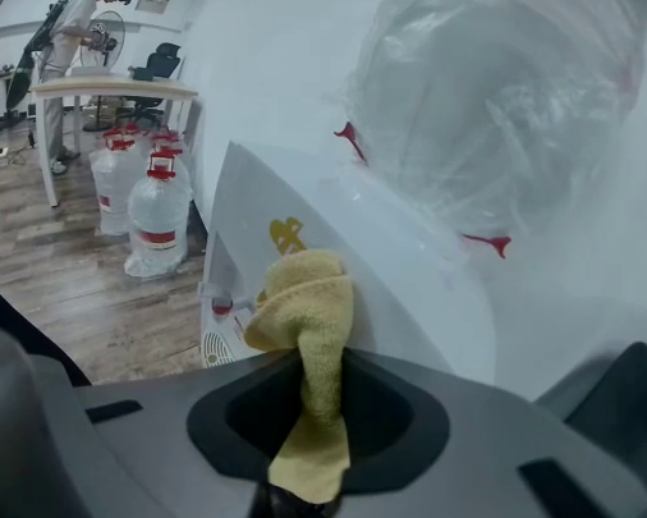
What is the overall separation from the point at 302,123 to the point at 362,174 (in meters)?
0.391

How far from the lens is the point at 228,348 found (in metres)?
0.358

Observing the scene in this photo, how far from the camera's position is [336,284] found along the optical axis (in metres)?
0.101

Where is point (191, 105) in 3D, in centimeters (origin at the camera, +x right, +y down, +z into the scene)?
(-82.6, -95.7, 87.9)

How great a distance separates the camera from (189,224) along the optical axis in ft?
3.576

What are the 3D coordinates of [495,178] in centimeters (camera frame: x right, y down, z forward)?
(10.6, -4.9, 9.1)

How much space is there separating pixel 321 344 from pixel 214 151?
1.089m

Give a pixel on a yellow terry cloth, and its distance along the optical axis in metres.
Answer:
[304, 306], 0.097 metres

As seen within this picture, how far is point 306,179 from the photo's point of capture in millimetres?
126

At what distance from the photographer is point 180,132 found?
909 mm

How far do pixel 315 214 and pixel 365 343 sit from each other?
3.16 inches

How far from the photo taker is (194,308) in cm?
77.0

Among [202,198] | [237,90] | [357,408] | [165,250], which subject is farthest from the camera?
[202,198]

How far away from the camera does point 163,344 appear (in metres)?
0.599

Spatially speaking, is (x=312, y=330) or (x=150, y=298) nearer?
(x=312, y=330)

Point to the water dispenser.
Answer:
(397, 267)

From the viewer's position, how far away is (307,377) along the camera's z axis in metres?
0.092

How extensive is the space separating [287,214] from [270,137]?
56.2cm

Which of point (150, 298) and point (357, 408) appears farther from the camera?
point (150, 298)
